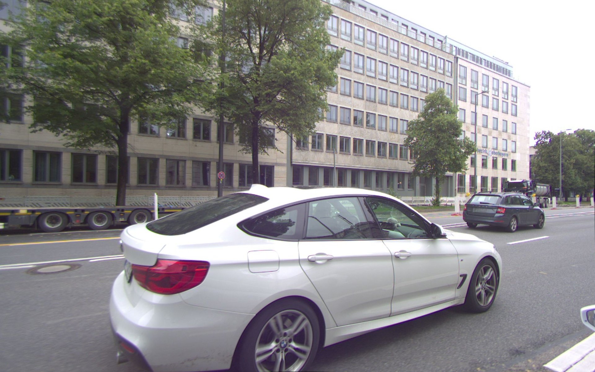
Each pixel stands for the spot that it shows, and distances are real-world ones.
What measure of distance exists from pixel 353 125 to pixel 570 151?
75.6 metres

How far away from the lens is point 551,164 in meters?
70.2

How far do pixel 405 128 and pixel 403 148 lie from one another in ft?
16.1

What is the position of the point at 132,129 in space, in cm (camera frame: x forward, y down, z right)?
(2225, -414, -1223)

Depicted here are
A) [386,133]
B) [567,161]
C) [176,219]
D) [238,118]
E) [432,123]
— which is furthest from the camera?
[567,161]

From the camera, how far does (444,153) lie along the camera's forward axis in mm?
29482

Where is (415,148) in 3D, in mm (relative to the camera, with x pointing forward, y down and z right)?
(33575, -4174, 12775)

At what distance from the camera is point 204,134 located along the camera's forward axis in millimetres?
27529

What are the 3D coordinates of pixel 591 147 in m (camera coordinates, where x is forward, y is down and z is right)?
(79.91, -10.26, 76.43)

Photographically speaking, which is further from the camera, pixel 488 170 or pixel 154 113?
pixel 488 170

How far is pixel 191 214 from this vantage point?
2.11 meters

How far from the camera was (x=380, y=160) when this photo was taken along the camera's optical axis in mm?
35420

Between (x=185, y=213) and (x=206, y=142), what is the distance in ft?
79.4

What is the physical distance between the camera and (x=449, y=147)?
29.5 m

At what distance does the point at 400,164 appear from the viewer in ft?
122

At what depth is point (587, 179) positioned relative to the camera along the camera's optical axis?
3041 inches

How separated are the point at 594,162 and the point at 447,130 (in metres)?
76.7

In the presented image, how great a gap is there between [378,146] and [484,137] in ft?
75.6

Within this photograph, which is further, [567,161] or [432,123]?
[567,161]

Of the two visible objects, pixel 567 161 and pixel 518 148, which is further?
pixel 567 161

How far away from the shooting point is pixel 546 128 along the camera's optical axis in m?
72.1

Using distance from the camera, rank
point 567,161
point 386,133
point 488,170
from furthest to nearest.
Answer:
point 567,161
point 488,170
point 386,133

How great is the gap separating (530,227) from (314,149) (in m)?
20.7
